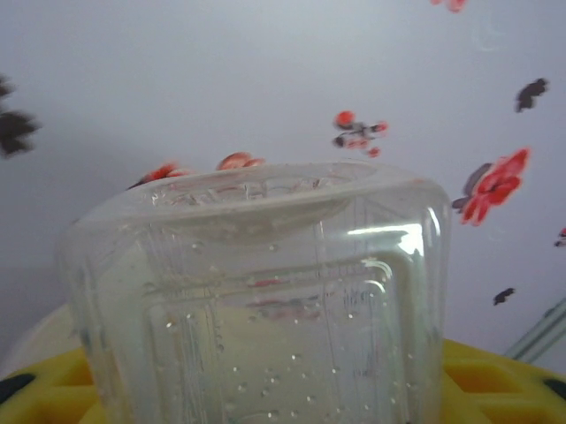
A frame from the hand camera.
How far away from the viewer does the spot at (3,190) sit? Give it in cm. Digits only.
30.3
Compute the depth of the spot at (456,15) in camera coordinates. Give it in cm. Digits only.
33.4
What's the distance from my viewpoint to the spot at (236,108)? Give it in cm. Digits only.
32.3
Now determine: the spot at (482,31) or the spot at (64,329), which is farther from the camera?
spot at (482,31)
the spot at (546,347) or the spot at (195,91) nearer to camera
spot at (195,91)
